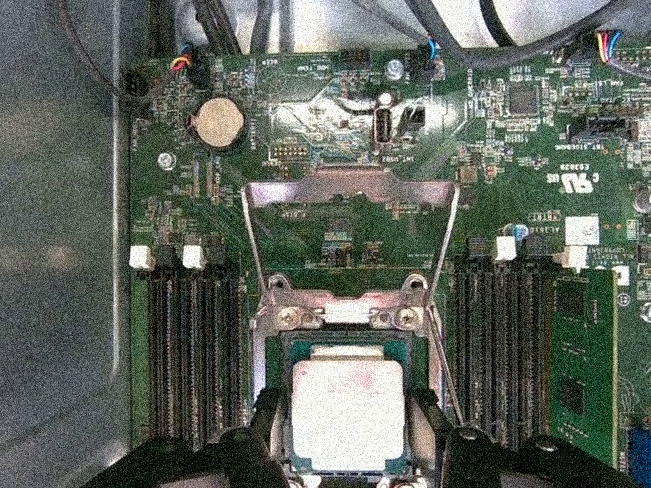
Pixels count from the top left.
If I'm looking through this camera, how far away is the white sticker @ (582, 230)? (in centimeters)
16.0

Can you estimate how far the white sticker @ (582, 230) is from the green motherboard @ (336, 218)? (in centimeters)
9.8

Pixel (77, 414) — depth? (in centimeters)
13.9

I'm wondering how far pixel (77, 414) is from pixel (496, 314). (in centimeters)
15.8

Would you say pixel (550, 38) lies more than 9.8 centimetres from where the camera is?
yes

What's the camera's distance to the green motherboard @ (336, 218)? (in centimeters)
16.5

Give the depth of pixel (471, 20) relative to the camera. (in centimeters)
17.5

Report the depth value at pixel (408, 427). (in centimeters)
15.5

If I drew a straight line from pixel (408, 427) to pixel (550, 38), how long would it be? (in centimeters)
16.0

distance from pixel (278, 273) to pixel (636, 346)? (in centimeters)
14.5

